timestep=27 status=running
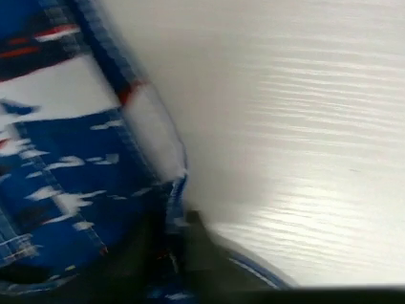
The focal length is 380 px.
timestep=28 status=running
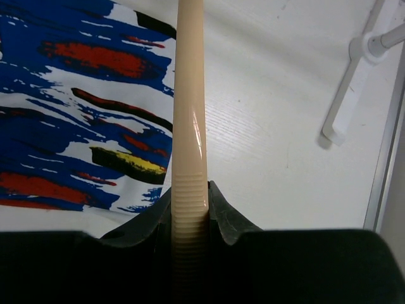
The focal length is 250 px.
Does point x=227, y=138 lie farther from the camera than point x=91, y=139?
Yes.
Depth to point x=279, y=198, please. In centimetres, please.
37.6 centimeters, roughly.
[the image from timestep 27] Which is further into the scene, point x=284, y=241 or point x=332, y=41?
That's point x=284, y=241.
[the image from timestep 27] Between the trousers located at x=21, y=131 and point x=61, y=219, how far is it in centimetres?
That's roughly 3.3 centimeters.
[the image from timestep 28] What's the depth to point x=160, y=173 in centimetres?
Roughly 28.7 centimeters.
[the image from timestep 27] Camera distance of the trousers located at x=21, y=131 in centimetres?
About 12.2 centimeters.
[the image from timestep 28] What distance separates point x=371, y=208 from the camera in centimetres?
Roughly 44.1 centimeters.
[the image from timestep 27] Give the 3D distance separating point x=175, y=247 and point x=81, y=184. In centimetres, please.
Straight line: 3.9 centimeters.
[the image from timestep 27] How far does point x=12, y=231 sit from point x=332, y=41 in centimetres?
I'd say 12.7 centimeters.
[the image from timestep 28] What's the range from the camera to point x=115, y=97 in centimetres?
It's 27.8 centimeters away.
